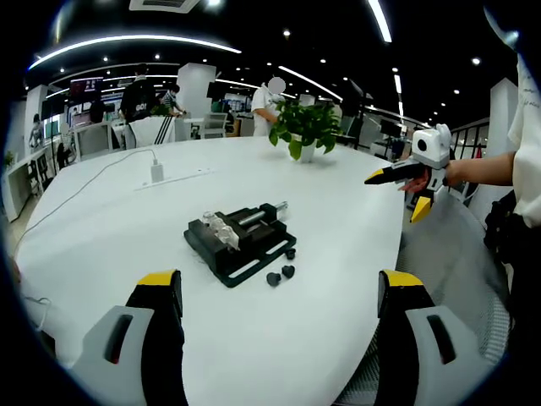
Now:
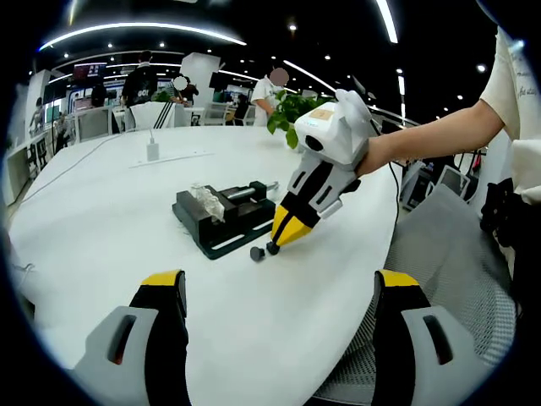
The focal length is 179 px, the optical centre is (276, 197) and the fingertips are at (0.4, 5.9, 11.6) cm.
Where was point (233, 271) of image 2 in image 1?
[250, 297]
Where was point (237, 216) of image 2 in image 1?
[251, 242]
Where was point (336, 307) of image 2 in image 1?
[348, 322]
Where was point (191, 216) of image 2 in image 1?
[206, 248]
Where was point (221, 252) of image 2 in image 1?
[239, 280]
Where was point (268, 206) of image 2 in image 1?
[280, 229]
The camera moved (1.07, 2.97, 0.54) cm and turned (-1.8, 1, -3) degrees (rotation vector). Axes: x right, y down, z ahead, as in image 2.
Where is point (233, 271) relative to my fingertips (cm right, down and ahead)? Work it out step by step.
In image 1: (250, 297)
Lens distortion: too large to triangulate
Depth by eye ≈ 19.8 cm
Right of the camera ≈ -5.1 cm
Down from the camera ≈ 9.0 cm
From the fingertips = (right, down, depth) - fingertips = (-5.1, 9.0, 19.8) - (0.4, 5.9, 11.6) = (-5.5, 3.1, 8.2) cm
Between the fingers? no
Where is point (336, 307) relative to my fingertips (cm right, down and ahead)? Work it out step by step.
In image 1: (348, 322)
Lens distortion: too large to triangulate
Depth by eye ≈ 17.2 cm
Right of the camera ≈ 7.0 cm
Down from the camera ≈ 12.9 cm
From the fingertips = (right, down, depth) - fingertips = (7.0, 12.9, 17.2) - (0.4, 5.9, 11.6) = (6.6, 7.0, 5.6) cm
Between the fingers? no
